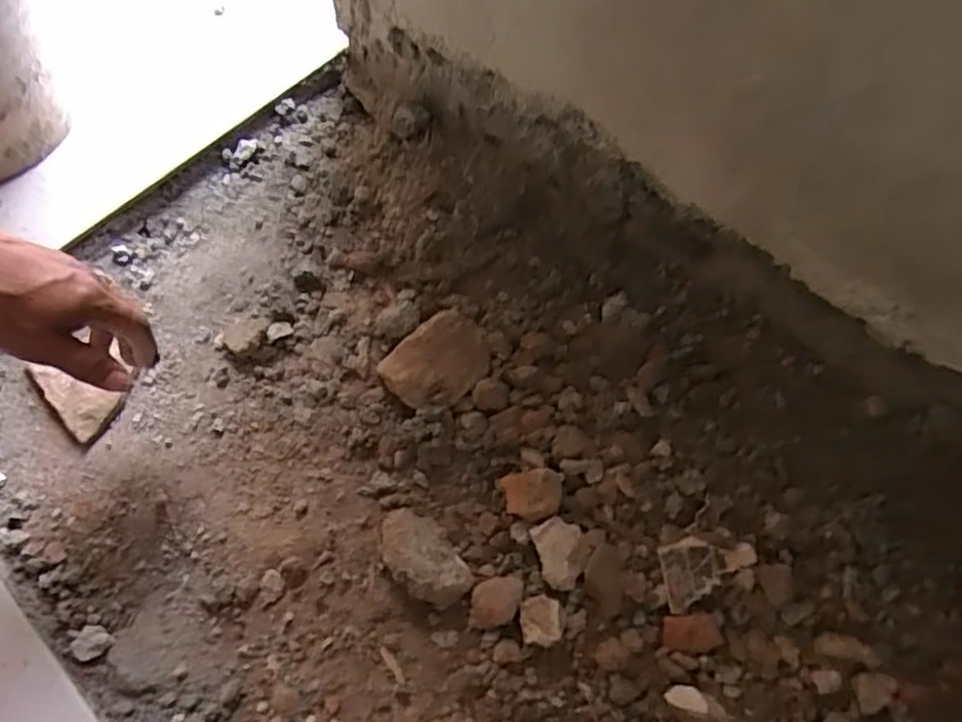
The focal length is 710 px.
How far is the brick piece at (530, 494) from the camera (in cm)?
51.5
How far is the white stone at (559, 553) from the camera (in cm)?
49.9
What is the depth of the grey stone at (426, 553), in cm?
50.1
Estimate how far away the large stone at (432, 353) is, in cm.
56.8
